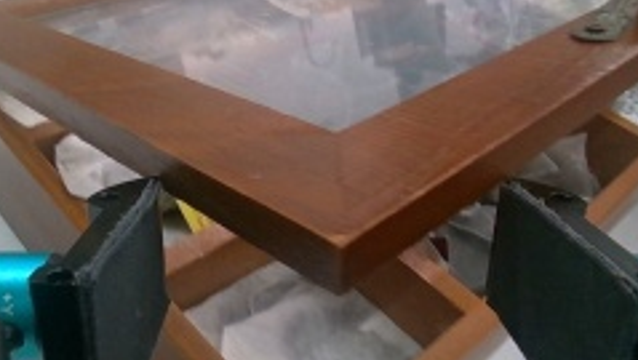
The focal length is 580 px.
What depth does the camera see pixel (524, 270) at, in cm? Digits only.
9.0

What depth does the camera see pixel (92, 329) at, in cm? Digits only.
6.8

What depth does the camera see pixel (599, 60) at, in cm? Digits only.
12.8

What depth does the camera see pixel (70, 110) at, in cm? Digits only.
12.3

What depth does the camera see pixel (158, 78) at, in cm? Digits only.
12.8

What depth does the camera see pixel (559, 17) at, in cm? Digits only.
18.5

